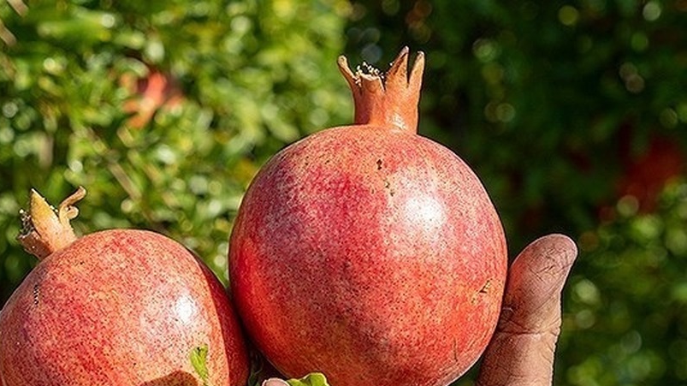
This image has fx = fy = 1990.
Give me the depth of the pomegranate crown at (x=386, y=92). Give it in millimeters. 744 millimeters
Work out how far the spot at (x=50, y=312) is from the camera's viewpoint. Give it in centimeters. 70.2 centimeters
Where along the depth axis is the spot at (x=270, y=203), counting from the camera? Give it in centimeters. 70.8 centimeters
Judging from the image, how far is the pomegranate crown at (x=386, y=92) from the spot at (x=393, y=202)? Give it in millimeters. 70 millimeters
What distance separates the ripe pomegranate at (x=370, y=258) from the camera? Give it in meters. 0.687 meters
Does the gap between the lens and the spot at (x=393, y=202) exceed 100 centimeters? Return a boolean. false
